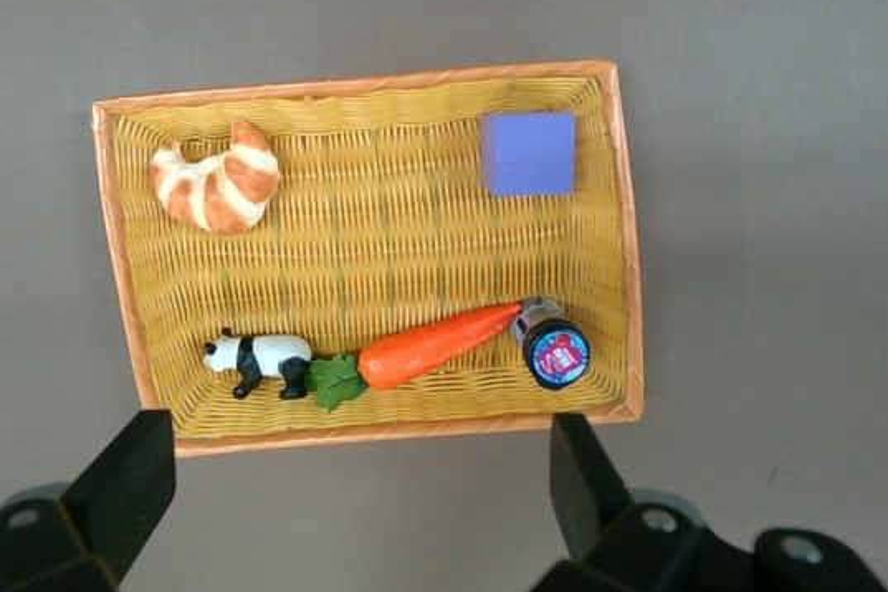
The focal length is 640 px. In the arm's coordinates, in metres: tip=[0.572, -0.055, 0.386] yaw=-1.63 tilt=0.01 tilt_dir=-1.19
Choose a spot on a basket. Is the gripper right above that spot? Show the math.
Basket: pixel (381, 238)
Spot straight below the gripper: (385, 244)
Offset right in the image ≈ -0.003 m
Offset up in the image ≈ 0.006 m
Image right, in the arm's axes = (cos(yaw), sin(yaw)) = (cos(-1.63), sin(-1.63)) = (-0.059, -0.998)
Image up, in the arm's axes = (-sin(yaw), cos(yaw)) = (0.998, -0.059)
Move = offset right · image right + offset up · image up = -0.003 · (-0.059, -0.998) + 0.006 · (0.998, -0.059) = (0.006, 0.003) m
Goal = tip + move = (0.572, -0.055) + (0.006, 0.003) = (0.578, -0.052) m
Length of the move = √(0.006² + 0.003²) = 0.007 m
Lined up (within 0.02 m)? 0.007 < 0.02, so yes
